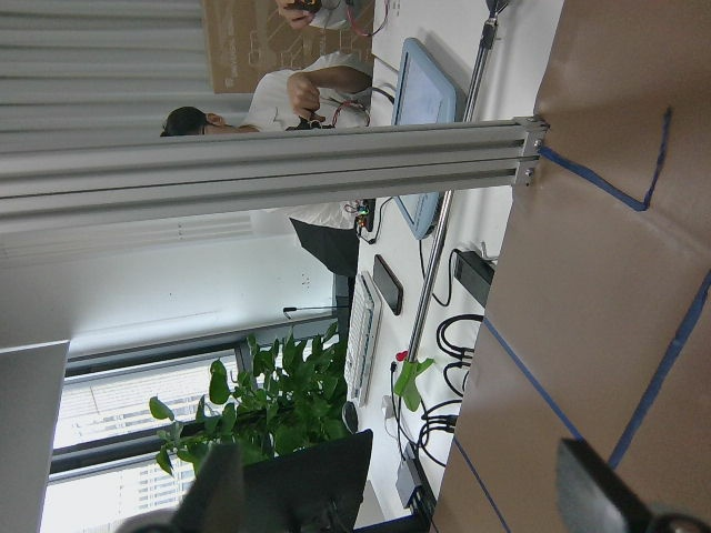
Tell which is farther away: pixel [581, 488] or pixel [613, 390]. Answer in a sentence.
As for pixel [581, 488] and pixel [613, 390], the farther away is pixel [613, 390].
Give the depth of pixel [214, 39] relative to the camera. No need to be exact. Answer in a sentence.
Measured from the camera, pixel [214, 39] is 2.59 m away.
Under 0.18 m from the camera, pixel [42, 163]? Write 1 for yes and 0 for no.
0
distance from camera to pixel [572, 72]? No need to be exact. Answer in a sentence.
Pixel [572, 72] sits 0.47 m from the camera.
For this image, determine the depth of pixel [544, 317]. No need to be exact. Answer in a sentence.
In camera coordinates, pixel [544, 317] has a depth of 0.56 m.
